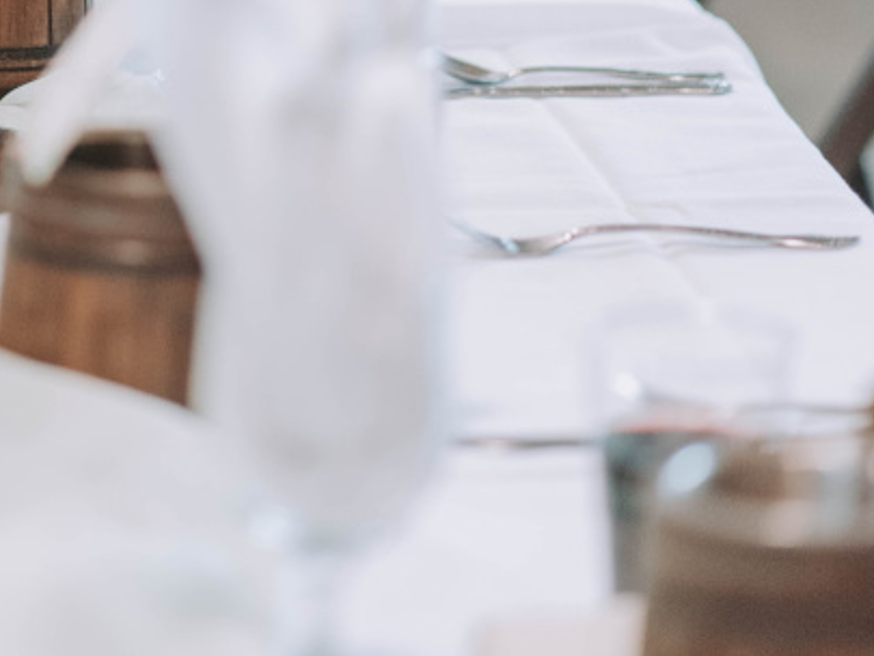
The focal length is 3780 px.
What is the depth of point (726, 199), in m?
1.70
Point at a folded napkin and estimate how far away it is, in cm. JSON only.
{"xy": [307, 173], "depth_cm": 119.0}
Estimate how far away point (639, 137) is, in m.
1.78
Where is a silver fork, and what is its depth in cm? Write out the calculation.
Pixel: (661, 229)
Opposite edges: (465, 236), (857, 240)
Size in pixels = sqrt((857 - 465)**2 + (240 - 236)**2) = 392 px
Physical size ~ 16.9 cm
Depth = focal length * physical size / size in pixels = 3780 * 16.9 / 392 = 163.0 cm
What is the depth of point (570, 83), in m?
1.85
